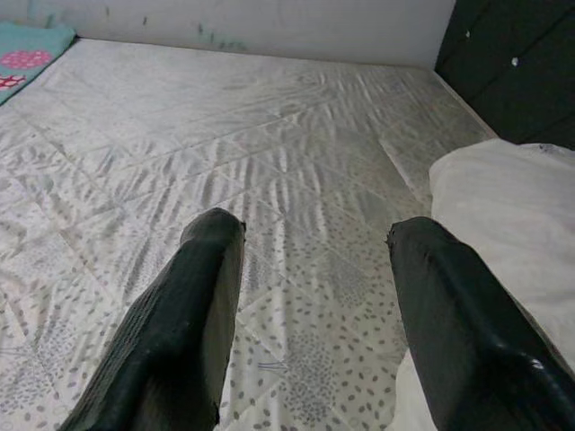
In the depth comparison of the point at (192, 259) and the point at (464, 207), the closer one is the point at (192, 259).
In the depth comparison of the point at (431, 141) and the point at (102, 147), the closer one is the point at (102, 147).
In the depth comparison of the point at (265, 213) and the point at (371, 92), the closer one is the point at (265, 213).
The vector from the point at (192, 259) to the point at (102, 147) has a length of 0.773 m.
